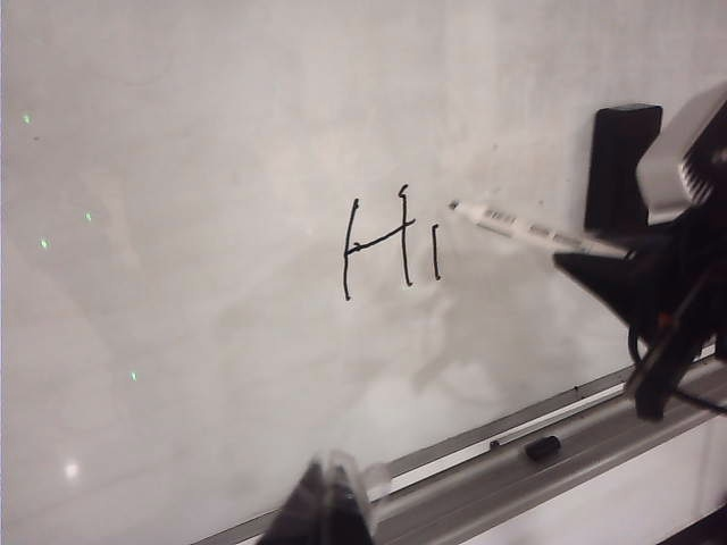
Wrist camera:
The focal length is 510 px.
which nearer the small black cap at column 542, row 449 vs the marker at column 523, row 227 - The marker.
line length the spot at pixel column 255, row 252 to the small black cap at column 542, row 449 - 35.2cm.
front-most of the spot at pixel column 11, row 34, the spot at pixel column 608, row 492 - The spot at pixel column 11, row 34.
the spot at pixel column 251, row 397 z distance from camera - 38.6cm.
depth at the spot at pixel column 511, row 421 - 52.1cm.
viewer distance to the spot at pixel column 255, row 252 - 34.7cm.
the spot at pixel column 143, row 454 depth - 36.6cm.
